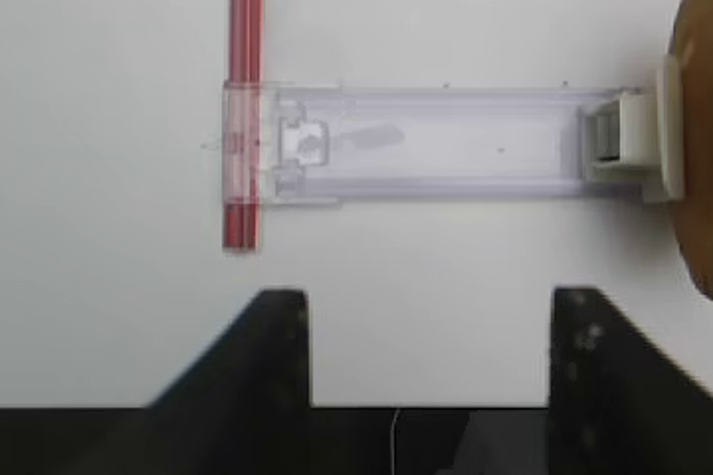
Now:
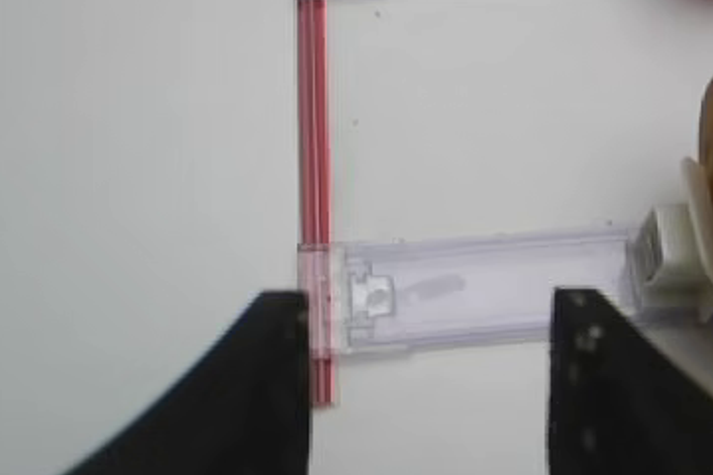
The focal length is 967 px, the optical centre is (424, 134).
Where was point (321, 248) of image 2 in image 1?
[251, 87]
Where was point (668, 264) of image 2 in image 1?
[624, 160]
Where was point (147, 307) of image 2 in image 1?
[55, 134]
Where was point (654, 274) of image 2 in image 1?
[607, 159]
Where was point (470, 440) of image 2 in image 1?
[396, 299]
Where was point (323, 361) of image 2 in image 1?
[248, 207]
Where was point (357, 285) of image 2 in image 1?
[288, 131]
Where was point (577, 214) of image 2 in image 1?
[532, 72]
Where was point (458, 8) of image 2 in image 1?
out of view
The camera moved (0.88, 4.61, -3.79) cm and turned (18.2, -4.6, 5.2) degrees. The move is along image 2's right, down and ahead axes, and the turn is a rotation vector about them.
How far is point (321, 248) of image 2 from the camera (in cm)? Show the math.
Match in image 1: (251, 87)
Lens distortion: small
Corrected for the turn = (251, 87) rotated by (-18.2, 4.6, -5.2) degrees = (336, 412)
Shift in y = 412 - 248 = 164 px
Pixels from centre = 412 - 134 = 278 px
Depth = (focal length · move down - pixels from centre · move ahead) / shift = (967 · 4.61 - 278 · (-3.79)) / 164 = (4457.87 - (-1053.62)) / 164 = 5511.49 / 164 = 33.6 cm
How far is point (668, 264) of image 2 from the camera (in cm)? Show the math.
Match in image 1: (624, 160)
Lens distortion: small
Corrected for the turn = (624, 160) rotated by (-18.2, 4.6, -5.2) degrees = (738, 461)
Shift in y = 461 - 264 = 197 px
Pixels from centre = 461 - 134 = 327 px
Depth = (focal length · move down - pixels from centre · move ahead) / shift = (967 · 4.61 - 327 · (-3.79)) / 197 = (4457.87 - (-1239.33)) / 197 = 5697.2 / 197 = 28.9 cm
